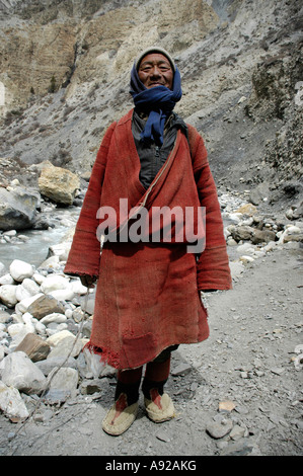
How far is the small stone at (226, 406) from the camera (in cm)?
167.9
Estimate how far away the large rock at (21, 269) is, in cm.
402.0
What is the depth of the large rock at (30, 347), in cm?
227.0
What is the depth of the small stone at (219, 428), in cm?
150.8
